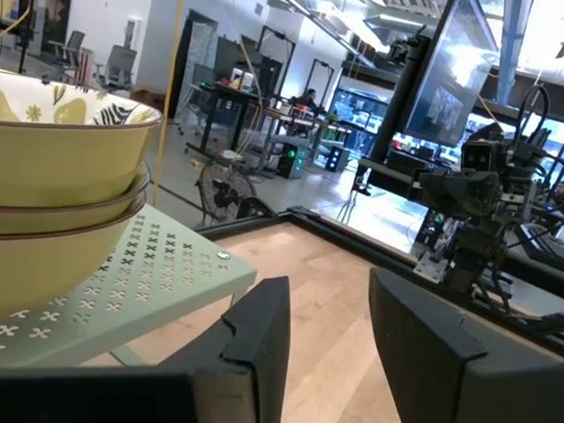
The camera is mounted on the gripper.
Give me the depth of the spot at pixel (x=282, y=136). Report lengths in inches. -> Its depth is about 173.9 inches.
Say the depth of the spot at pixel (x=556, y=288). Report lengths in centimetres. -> Close to 82.3 centimetres.
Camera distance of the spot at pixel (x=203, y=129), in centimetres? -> Maybe 437.6 centimetres.
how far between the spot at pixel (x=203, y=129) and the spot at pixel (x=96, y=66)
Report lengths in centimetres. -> That's roughly 170.4 centimetres.
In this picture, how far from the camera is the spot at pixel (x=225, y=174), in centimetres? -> The camera is 264.5 centimetres from the spot at pixel (x=225, y=174).
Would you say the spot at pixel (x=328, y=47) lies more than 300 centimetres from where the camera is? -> yes
